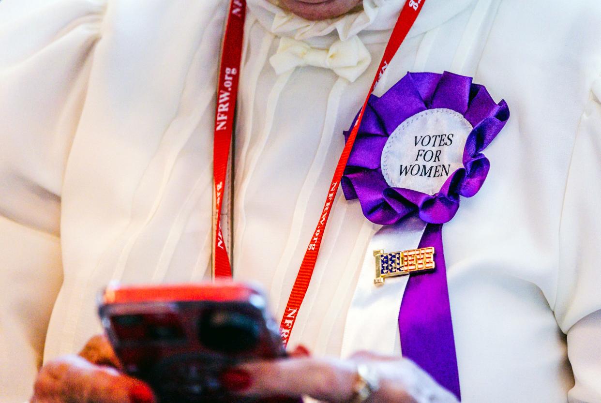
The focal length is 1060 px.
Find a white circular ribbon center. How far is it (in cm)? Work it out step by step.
Location: (425, 150)
Opposite edges: (389, 184), (462, 116)
Span in the image = √((462 - 389)² + (184 - 116)²) = 100 px
True span ≈ 6.4 cm
Depth = focal length × true span / span in the image = 1060 × 6.4 / 100 = 67.8 cm
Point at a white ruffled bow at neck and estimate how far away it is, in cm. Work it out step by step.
Location: (329, 59)
Opposite edges: (273, 55), (370, 59)
Span in the image = √((370 - 273)² + (59 - 55)²) = 97 px
True span ≈ 6.6 cm
Depth = focal length × true span / span in the image = 1060 × 6.6 / 97 = 72.1 cm
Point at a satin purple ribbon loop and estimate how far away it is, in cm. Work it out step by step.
Location: (393, 116)
Opposite edges: (362, 208), (482, 86)
Span in the image = √((482 - 362)² + (208 - 86)²) = 171 px
True span ≈ 11.0 cm
Depth = focal length × true span / span in the image = 1060 × 11.0 / 171 = 68.2 cm
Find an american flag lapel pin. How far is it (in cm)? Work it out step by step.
Location: (402, 263)
Opposite edges: (375, 268), (433, 257)
Span in the image = √((433 - 375)² + (268 - 257)²) = 59 px
True span ≈ 3.7 cm
Depth = focal length × true span / span in the image = 1060 × 3.7 / 59 = 66.5 cm
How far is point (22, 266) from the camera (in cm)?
73.9
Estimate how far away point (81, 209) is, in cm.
74.4
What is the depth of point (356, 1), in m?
0.703
